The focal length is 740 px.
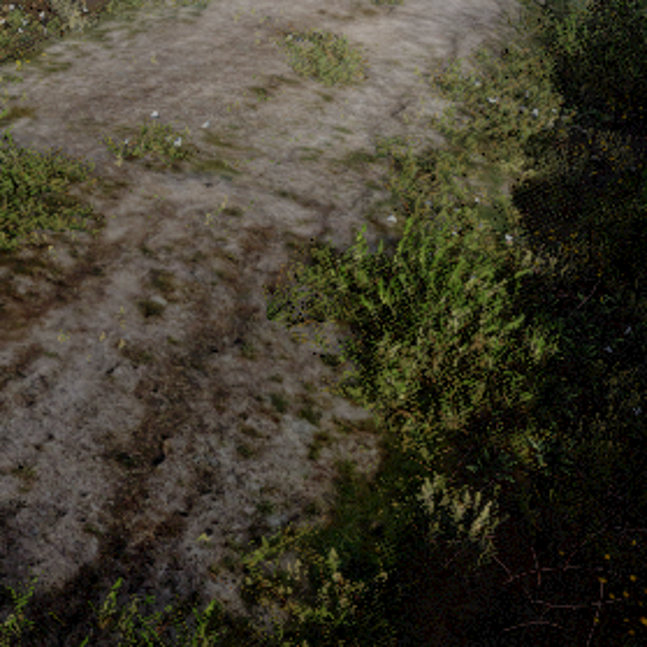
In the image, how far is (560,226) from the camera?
5846 mm

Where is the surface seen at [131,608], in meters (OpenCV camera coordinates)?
(-0.73, 1.10, 2.83)

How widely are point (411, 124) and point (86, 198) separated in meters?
2.92

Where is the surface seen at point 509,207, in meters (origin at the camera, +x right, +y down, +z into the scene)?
(1.52, -0.93, 6.04)

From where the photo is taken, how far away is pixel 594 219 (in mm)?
5774

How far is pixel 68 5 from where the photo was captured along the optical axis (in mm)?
8038

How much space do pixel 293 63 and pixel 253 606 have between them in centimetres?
569

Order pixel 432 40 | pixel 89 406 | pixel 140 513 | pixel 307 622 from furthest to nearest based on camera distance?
pixel 432 40 → pixel 89 406 → pixel 140 513 → pixel 307 622

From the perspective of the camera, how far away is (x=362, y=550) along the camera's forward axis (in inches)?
132

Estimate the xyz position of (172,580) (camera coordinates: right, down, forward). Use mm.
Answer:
(-622, 1080, 3068)

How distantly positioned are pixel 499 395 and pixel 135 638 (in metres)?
2.30

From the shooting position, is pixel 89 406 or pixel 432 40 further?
pixel 432 40

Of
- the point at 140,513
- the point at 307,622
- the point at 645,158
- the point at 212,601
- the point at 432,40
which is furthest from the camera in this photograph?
the point at 432,40

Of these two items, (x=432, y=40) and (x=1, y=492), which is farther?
(x=432, y=40)

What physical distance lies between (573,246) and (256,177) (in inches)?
96.0

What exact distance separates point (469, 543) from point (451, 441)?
0.64m

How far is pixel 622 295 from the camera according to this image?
5.16 metres

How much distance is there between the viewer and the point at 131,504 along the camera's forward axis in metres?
3.32

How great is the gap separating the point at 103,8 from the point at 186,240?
449 cm

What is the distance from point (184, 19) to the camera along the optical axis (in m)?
8.12

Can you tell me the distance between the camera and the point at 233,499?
3.42 meters

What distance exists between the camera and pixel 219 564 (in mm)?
3162

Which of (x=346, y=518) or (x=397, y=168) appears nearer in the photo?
(x=346, y=518)
